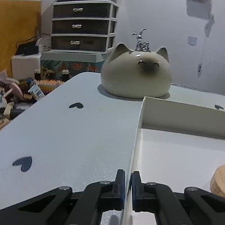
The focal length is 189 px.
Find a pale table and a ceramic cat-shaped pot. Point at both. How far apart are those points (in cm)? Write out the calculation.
Pale table: at (69, 138), depth ~ 27.7 cm
Ceramic cat-shaped pot: at (135, 72), depth ~ 39.8 cm
Gap in the image plane ~ 17.3 cm
Depth gap = 39.8 - 27.7 = 12.1 cm
Total distance = sqrt(gap in the image plane**2 + depth gap**2) = sqrt(17.3**2 + 12.1**2) = 21.1 cm
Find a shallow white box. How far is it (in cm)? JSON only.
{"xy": [212, 120], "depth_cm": 30.8}
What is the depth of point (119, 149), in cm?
26.7
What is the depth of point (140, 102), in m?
0.42
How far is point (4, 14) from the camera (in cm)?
71.8
